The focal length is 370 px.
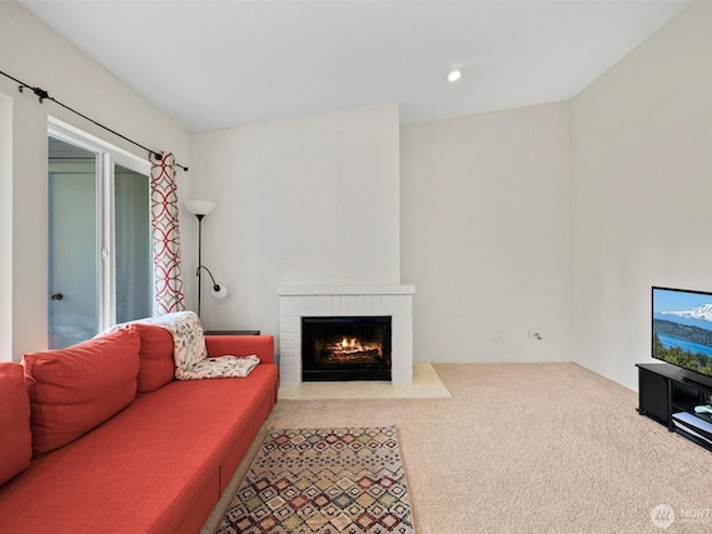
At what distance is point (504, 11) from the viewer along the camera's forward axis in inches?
96.8

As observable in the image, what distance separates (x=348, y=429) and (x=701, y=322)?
99.6 inches

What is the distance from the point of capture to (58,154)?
2.29 metres

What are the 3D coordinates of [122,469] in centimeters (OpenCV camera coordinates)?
(-88, 76, 141)

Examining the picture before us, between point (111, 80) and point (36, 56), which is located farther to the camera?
point (111, 80)

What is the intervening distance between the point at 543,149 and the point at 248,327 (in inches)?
155

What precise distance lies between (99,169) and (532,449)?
3475 millimetres

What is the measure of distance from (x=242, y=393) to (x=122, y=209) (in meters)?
1.75

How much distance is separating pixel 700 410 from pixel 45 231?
13.5 ft

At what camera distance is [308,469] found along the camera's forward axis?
2.12 m

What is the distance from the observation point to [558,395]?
3.25 metres

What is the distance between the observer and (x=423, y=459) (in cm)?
222

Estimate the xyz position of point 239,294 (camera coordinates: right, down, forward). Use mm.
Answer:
(-1193, 283, 3831)

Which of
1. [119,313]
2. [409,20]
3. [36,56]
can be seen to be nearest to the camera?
[36,56]

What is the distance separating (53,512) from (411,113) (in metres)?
4.08

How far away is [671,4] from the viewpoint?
8.81 feet

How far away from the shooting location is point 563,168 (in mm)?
4331

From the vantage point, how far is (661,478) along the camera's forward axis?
6.53ft

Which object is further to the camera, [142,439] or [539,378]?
[539,378]

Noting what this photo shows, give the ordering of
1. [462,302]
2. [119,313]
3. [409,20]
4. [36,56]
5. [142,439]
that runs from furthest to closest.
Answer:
1. [462,302]
2. [119,313]
3. [409,20]
4. [36,56]
5. [142,439]

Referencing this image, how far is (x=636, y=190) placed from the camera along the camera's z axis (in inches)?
130

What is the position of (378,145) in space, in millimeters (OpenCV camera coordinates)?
(232, -1238, 3763)

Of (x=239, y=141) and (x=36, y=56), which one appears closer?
(x=36, y=56)
